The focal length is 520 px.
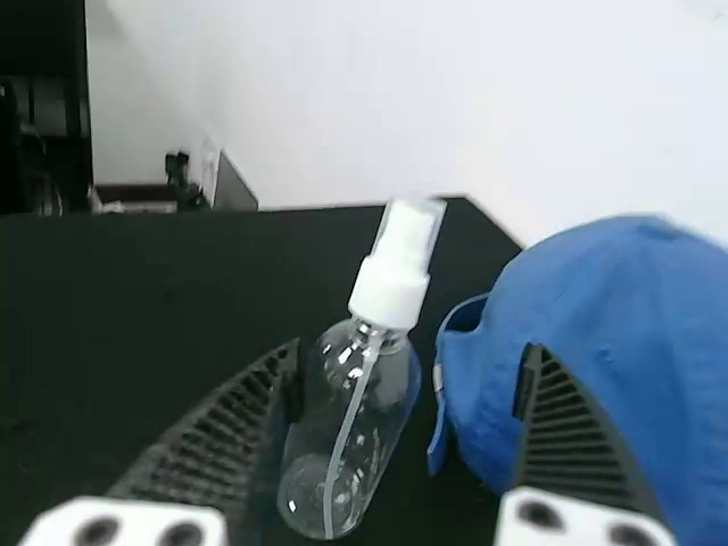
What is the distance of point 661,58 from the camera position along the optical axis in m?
0.385

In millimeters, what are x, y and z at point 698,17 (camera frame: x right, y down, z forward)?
(246, -180, 370)

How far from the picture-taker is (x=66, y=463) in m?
0.213

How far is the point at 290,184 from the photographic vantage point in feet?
2.858

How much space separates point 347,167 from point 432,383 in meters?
0.475

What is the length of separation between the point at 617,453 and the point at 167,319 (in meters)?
0.252

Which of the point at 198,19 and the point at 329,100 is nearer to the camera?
the point at 329,100

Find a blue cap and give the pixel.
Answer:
[592, 342]

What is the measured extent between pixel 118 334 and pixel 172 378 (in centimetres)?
4.1

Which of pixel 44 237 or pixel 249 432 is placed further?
pixel 44 237

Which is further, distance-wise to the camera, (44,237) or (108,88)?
(108,88)

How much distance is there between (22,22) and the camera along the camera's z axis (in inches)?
50.21

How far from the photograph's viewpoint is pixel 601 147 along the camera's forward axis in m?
0.419

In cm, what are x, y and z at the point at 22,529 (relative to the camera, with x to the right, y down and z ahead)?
(-12.5, 9.8, 19.0)

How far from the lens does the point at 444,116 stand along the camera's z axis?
22.03 inches

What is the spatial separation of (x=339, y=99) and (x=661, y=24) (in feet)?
1.406

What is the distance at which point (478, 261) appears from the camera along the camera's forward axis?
416 millimetres

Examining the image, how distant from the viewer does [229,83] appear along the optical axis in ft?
3.561
